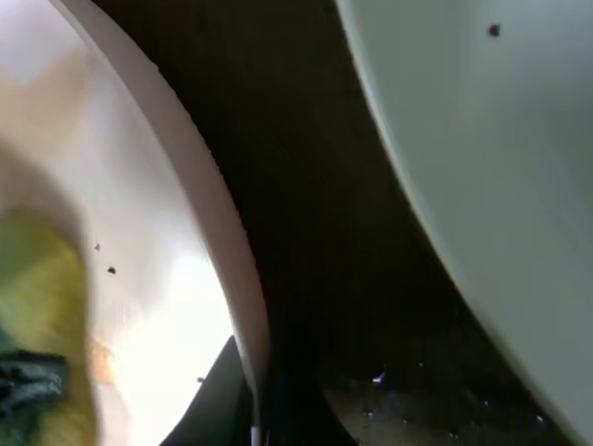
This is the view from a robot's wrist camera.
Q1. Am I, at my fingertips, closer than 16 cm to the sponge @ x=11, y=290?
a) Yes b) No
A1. a)

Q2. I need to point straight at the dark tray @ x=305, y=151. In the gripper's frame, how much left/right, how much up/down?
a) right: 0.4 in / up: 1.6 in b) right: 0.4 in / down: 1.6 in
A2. a)

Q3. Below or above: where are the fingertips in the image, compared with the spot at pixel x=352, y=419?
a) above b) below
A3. a)

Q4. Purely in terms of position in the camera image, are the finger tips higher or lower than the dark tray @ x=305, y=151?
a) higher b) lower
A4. b)

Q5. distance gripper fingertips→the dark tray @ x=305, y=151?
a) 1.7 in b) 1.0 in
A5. a)

